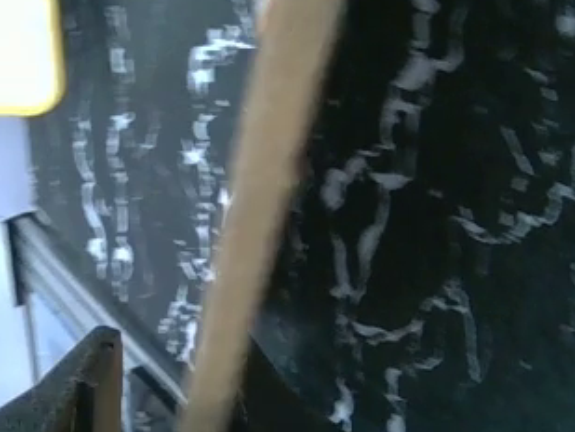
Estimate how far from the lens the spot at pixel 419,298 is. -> about 13.1 in
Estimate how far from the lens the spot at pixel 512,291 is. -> about 11.6 in
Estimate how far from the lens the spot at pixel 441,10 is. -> about 11.3 in
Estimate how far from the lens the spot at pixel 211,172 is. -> about 17.0 in
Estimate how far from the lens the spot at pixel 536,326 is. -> about 11.4 in
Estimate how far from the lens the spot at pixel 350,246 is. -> about 14.1 in
